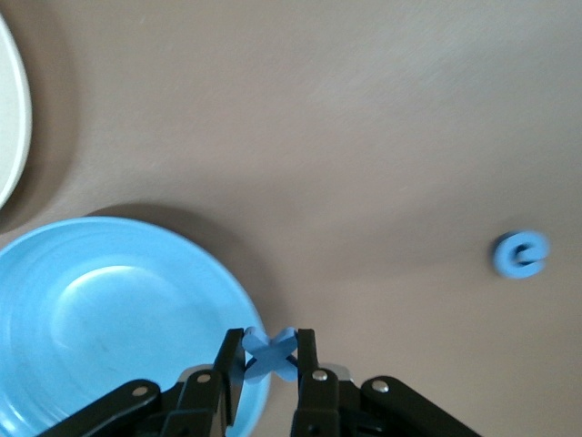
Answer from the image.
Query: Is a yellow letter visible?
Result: Nope.
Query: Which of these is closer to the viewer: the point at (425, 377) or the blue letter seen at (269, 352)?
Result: The blue letter seen at (269, 352).
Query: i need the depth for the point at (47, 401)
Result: 10.0 inches.
